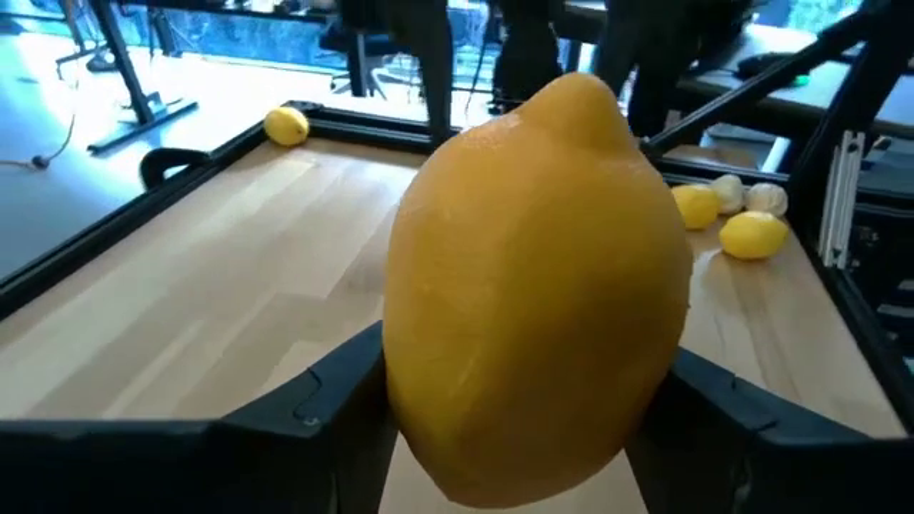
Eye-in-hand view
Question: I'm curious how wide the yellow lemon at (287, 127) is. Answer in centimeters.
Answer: 6.3cm

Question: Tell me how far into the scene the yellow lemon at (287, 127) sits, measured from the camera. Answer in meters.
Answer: 0.645m

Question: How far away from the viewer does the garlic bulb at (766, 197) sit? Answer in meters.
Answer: 0.529m

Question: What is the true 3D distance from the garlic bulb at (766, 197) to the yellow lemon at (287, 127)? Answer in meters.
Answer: 0.616m

